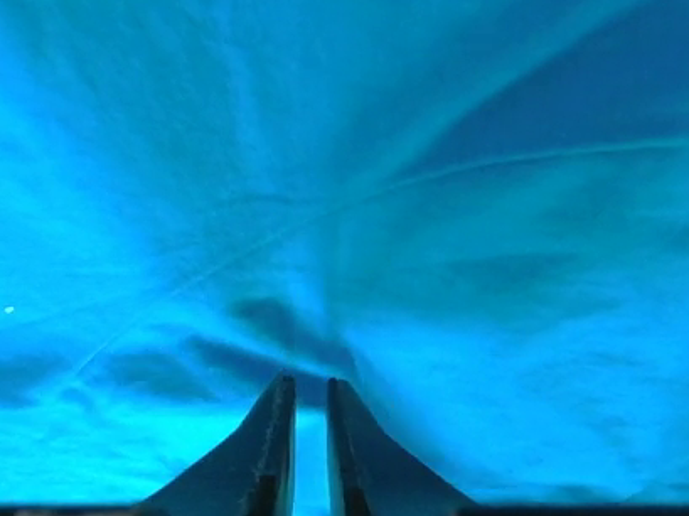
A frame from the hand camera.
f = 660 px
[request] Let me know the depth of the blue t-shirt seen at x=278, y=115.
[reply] approximately 4.3 in
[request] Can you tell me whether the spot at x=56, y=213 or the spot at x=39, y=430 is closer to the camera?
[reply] the spot at x=56, y=213
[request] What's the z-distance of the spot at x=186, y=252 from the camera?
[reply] approximately 5.2 in
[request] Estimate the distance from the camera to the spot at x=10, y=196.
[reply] approximately 4.9 in
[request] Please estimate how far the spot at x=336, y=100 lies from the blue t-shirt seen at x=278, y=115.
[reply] approximately 0.4 in
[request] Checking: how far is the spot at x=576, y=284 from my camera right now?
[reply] approximately 5.3 in
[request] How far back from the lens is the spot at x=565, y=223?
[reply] approximately 4.8 in
